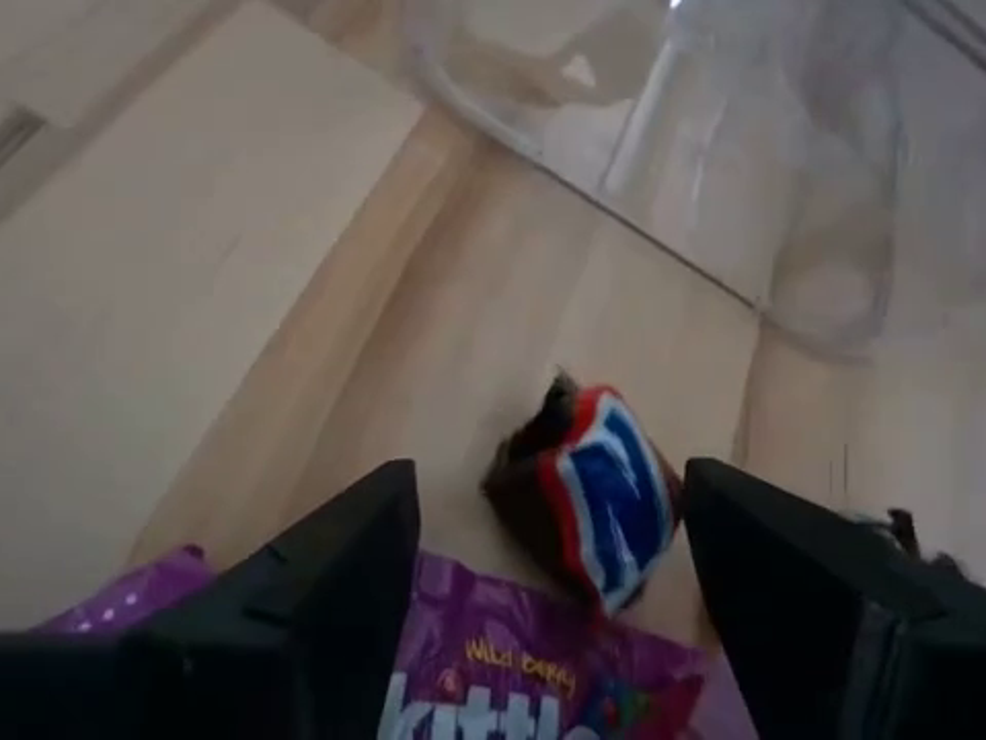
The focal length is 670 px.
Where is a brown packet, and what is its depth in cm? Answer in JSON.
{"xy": [590, 504], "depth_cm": 10.3}
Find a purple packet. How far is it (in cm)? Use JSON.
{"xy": [518, 669], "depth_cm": 10.2}
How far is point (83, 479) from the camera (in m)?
0.092
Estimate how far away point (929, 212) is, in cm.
21.3
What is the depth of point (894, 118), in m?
0.226
